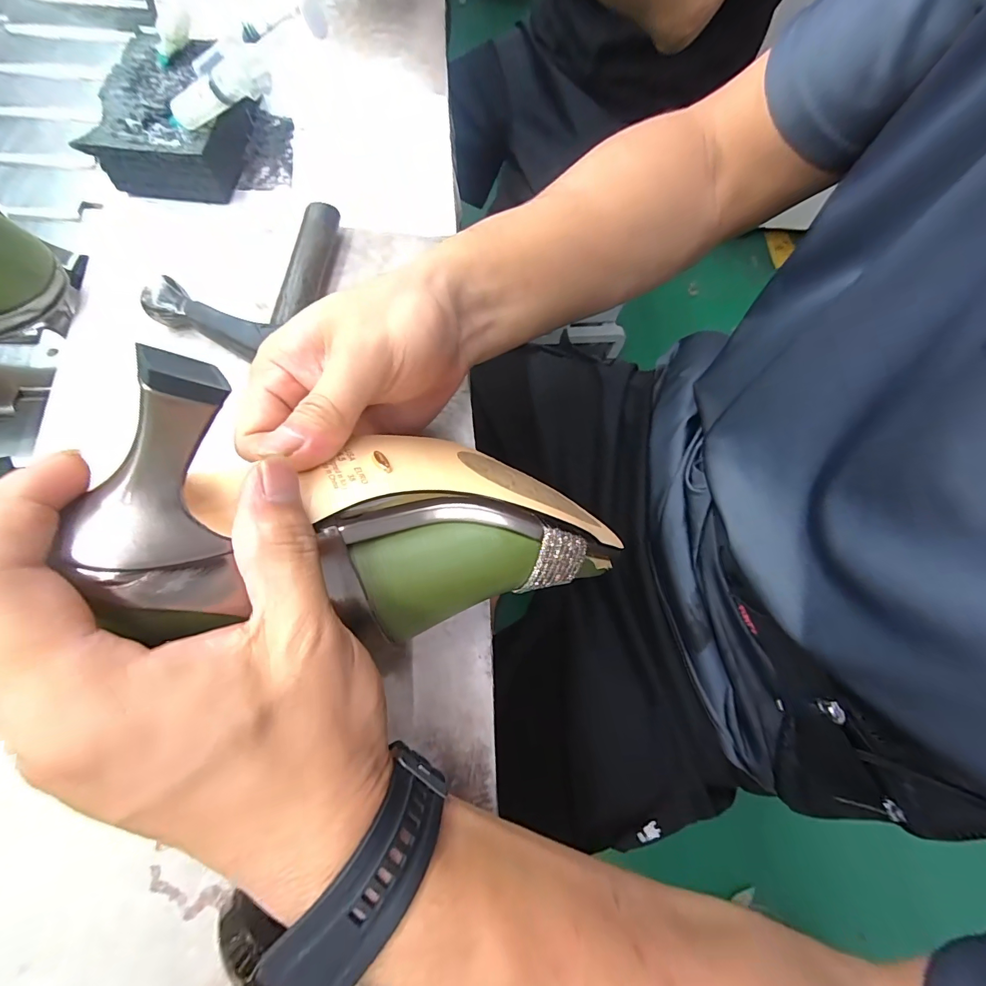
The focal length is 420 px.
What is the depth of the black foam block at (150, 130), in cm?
31.0
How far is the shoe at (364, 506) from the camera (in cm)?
17.8
